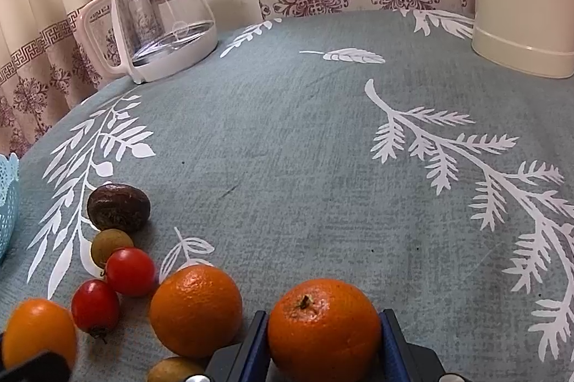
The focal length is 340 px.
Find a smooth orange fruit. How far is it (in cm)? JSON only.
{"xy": [322, 330], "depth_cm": 10.0}
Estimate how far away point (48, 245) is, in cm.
20.5
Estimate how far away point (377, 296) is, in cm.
14.0
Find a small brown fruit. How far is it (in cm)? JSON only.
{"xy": [108, 241], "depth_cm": 16.4}
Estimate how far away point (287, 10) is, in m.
0.485
